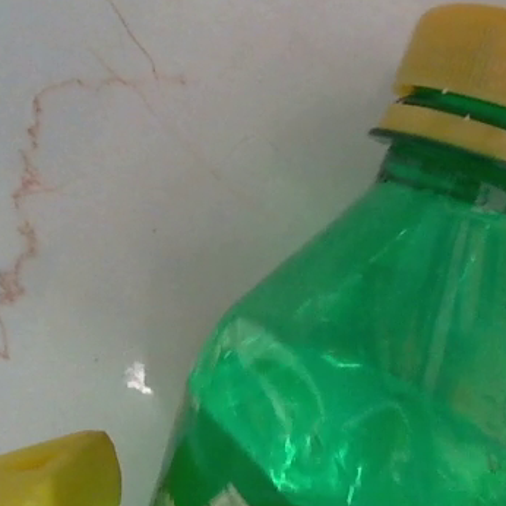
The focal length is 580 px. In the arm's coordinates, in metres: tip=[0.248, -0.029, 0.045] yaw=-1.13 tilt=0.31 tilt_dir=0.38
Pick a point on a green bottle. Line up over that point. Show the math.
Green bottle: pixel (399, 394)
Going straight down, the gripper lands at: (336, 460)
Offset right in the image ≈ 0.008 m
Offset up in the image ≈ 0.019 m
Image right, in the arm's axes = (cos(yaw), sin(yaw)) = (cos(-1.13), sin(-1.13)) = (0.427, -0.904)
Image up, in the arm's axes = (-sin(yaw), cos(yaw)) = (0.904, 0.427)
Move = offset right · image right + offset up · image up = 0.008 · (0.427, -0.904) + 0.019 · (0.904, 0.427) = (0.021, 0.001) m
Target = tip + move = (0.248, -0.029) + (0.021, 0.001) = (0.269, -0.028) m
Distance to move = √(0.021² + 0.001²) = 0.021 m
Lined up before the move (within 0.02 m)? 0.021 ≥ 0.02, so no
